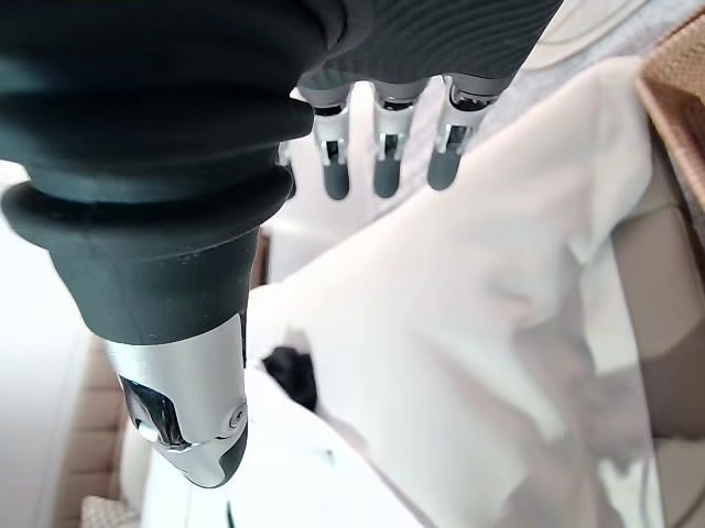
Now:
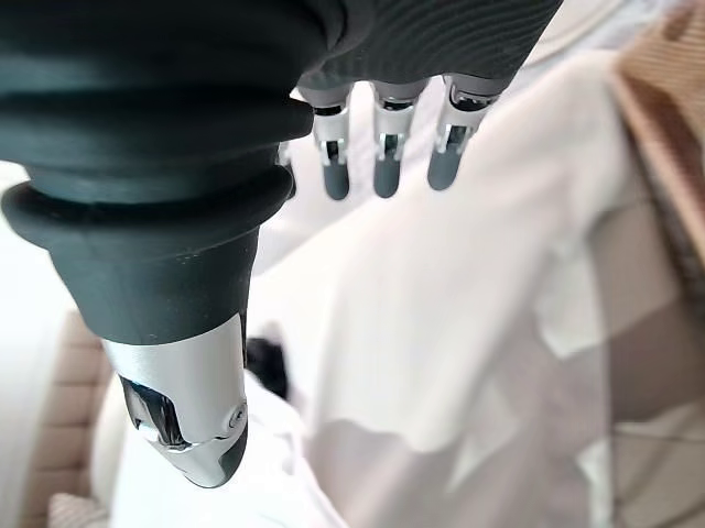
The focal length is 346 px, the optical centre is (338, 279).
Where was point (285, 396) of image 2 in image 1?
[313, 407]
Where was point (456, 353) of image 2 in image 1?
[480, 364]
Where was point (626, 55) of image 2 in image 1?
[651, 60]
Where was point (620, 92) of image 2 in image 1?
[646, 98]
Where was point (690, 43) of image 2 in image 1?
out of view
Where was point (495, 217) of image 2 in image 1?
[517, 226]
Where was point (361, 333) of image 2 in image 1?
[384, 344]
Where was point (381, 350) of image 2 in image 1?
[405, 361]
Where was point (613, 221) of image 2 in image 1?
[639, 228]
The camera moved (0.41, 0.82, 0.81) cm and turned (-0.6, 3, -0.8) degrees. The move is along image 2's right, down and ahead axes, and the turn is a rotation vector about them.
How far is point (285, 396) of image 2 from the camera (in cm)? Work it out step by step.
Match in image 1: (313, 407)
Lens distortion: small
Without the rotation = (313, 407) rotated by (0.6, -3, 0.8) degrees = (293, 403)
Shift in x = 293 - 285 = 8 px, too small to triangulate
Estimated depth ≈ 40.2 cm
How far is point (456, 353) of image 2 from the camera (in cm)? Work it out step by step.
Match in image 1: (480, 364)
Lens distortion: small
Without the rotation = (480, 364) rotated by (0.6, -3, 0.8) degrees = (458, 360)
Shift in y = 360 - 353 = 7 px, too small to triangulate
Estimated depth ≈ 31.6 cm
